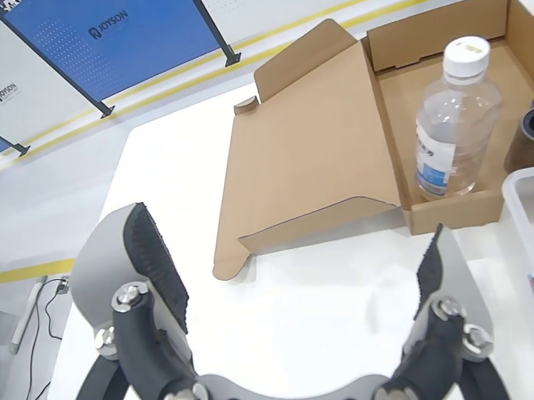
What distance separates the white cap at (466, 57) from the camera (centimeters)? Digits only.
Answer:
19.1
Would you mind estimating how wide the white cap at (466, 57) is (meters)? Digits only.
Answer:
0.030
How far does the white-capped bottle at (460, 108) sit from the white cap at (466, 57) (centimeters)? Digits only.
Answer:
4.2
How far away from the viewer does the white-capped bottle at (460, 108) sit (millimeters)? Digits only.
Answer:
221
